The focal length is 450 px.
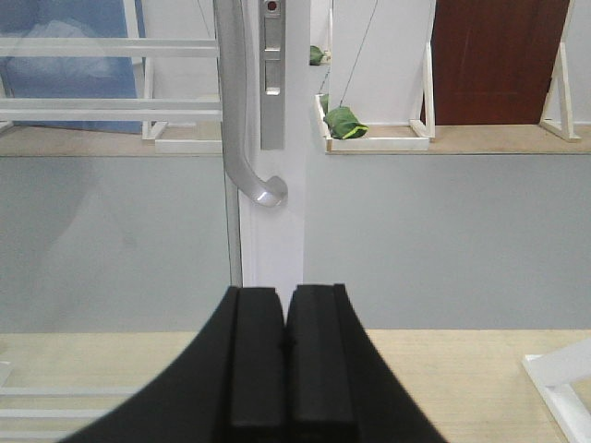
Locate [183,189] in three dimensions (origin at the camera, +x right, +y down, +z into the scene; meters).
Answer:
(-0.120, -0.013, 0.534)

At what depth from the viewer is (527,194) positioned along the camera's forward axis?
2298mm

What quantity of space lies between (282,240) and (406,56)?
111.53 inches

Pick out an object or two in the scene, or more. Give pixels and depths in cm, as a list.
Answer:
- handle (241,138): 47.8 cm

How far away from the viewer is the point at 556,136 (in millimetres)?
3026

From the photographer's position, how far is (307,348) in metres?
0.09

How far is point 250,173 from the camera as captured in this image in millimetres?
488

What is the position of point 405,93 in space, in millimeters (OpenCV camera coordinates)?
(836, -748, 3186)

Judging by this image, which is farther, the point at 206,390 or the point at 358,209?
the point at 358,209

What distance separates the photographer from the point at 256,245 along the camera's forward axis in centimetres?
55.0

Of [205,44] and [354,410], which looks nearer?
[354,410]

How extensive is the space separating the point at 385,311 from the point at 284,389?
1479 millimetres

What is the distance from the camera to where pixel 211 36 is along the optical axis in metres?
0.45

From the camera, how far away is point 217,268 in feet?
1.91

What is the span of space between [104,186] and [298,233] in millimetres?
236

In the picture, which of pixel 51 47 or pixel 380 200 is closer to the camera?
pixel 51 47

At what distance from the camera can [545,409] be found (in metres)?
1.13

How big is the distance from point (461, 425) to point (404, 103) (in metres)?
2.49
